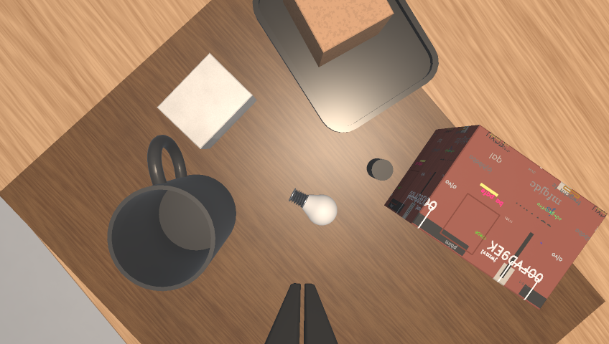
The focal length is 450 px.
the bulb depth along approach from the fingertips (metres): 0.227
lateral correction for the cap: right
sideways move to the tray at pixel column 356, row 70 (metres; use signs: + is left): -0.045
sensor-to-cap distance (metres): 0.391
